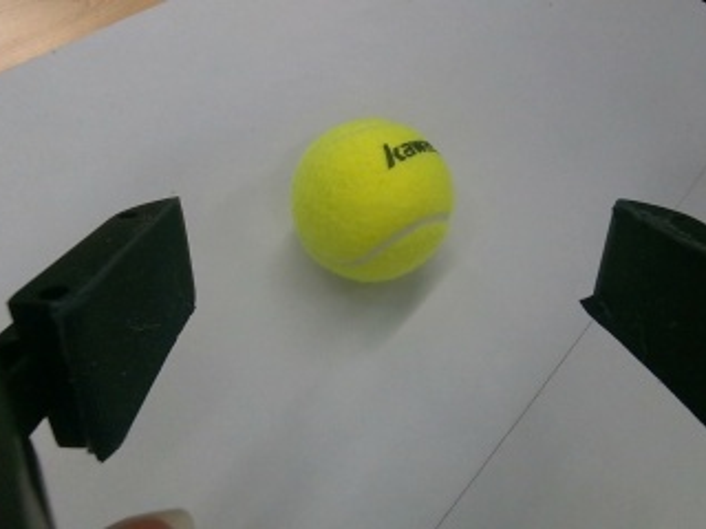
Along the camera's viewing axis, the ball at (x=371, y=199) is 167 mm out.
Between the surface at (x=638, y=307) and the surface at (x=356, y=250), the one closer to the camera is the surface at (x=638, y=307).
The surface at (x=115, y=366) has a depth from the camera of 73 mm.
